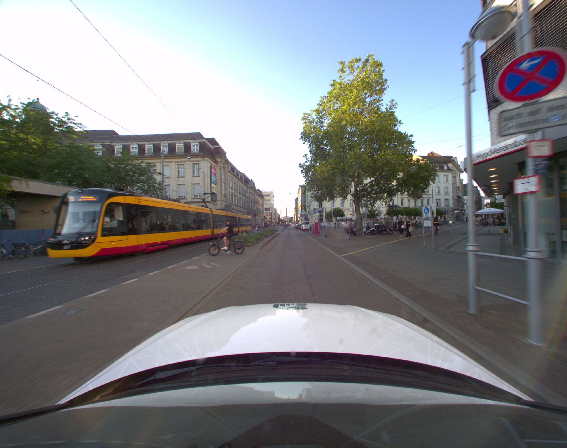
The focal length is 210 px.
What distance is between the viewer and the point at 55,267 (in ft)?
30.0

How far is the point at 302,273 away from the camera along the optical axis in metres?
6.60

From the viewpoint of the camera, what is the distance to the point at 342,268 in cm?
730

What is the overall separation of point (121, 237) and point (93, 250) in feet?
3.95

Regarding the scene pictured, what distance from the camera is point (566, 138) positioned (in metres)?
4.62

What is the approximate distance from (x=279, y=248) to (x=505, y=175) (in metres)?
11.3

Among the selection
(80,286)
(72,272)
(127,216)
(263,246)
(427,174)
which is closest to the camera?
(80,286)

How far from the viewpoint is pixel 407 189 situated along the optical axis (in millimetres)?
23828

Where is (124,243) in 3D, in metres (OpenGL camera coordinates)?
(-7.96, -1.01, -10.35)

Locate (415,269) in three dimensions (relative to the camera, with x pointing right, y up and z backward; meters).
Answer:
(3.83, -1.40, -6.37)

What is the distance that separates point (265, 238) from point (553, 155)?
19.0m

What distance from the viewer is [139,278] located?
20.9 ft

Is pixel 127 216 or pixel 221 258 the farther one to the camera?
pixel 127 216

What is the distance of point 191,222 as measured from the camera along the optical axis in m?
21.9

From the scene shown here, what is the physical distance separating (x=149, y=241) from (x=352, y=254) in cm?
1106

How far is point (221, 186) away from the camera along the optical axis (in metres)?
52.2

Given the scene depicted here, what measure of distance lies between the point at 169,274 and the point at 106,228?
535 centimetres

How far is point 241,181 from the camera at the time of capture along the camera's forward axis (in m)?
75.0

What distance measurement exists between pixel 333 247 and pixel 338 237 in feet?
25.6

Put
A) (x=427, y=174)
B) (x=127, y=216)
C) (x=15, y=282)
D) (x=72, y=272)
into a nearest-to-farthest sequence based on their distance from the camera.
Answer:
(x=15, y=282) → (x=72, y=272) → (x=127, y=216) → (x=427, y=174)

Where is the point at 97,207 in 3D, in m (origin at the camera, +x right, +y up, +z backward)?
(-8.96, 0.71, -9.97)

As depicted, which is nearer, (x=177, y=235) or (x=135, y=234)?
(x=135, y=234)
